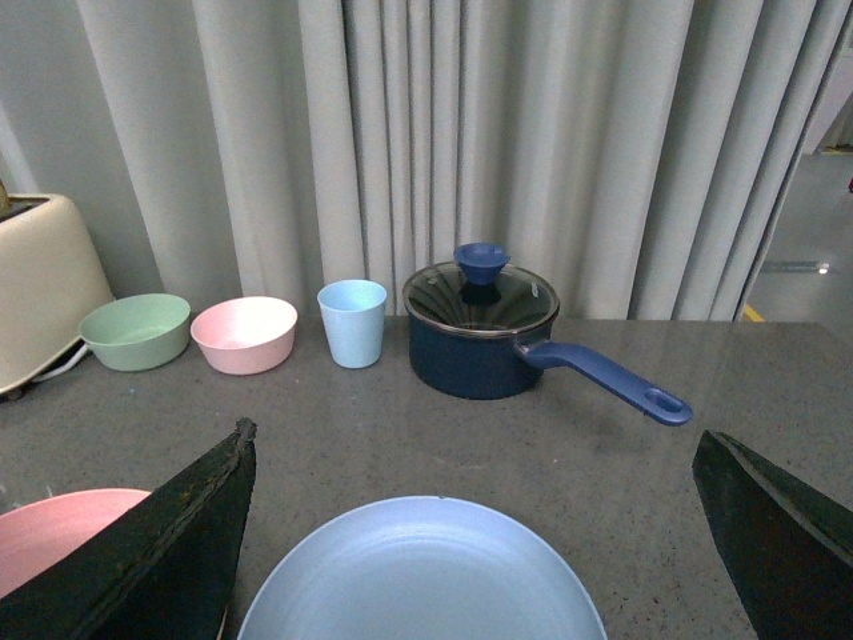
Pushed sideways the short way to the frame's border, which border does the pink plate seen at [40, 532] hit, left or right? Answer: left
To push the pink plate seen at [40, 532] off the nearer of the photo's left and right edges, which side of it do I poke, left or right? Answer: right
